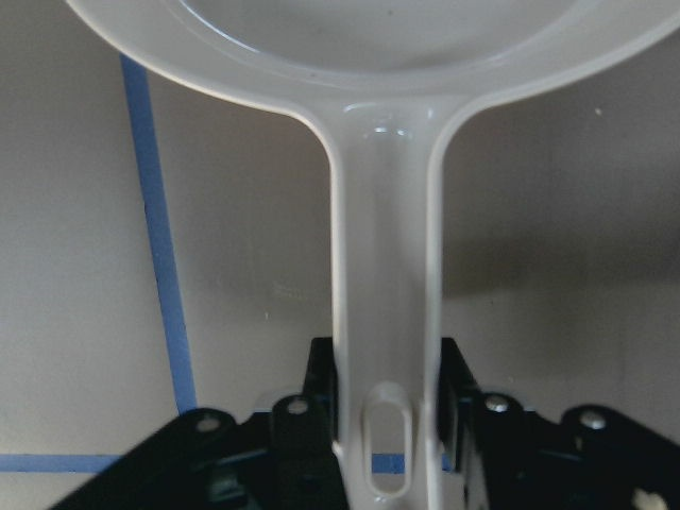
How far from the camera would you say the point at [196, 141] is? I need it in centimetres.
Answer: roughly 20.0 centimetres
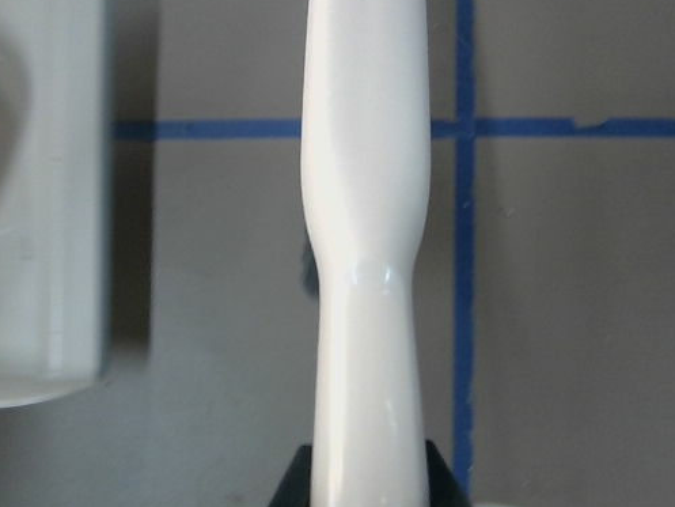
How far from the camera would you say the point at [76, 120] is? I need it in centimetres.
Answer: roughly 31.2 centimetres
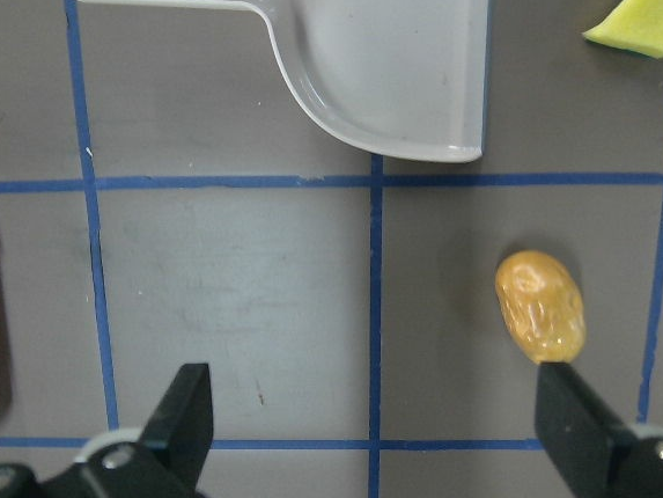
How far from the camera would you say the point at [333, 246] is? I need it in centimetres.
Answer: roughly 45.7 centimetres
